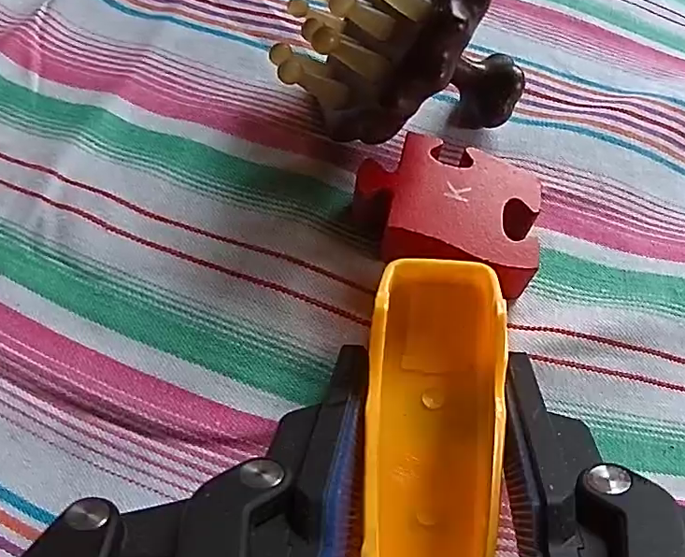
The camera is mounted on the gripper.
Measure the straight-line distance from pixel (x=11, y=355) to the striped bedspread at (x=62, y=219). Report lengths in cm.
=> Somewhere around 3.8cm.
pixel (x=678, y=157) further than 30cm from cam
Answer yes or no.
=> no
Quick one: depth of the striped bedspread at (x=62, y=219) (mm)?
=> About 134mm.
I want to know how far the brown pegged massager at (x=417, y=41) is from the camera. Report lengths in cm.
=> Somewhere near 11.8cm.
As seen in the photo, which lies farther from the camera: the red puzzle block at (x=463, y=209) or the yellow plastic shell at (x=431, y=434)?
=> Farther: the red puzzle block
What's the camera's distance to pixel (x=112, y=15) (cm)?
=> Somewhere near 17.2cm.
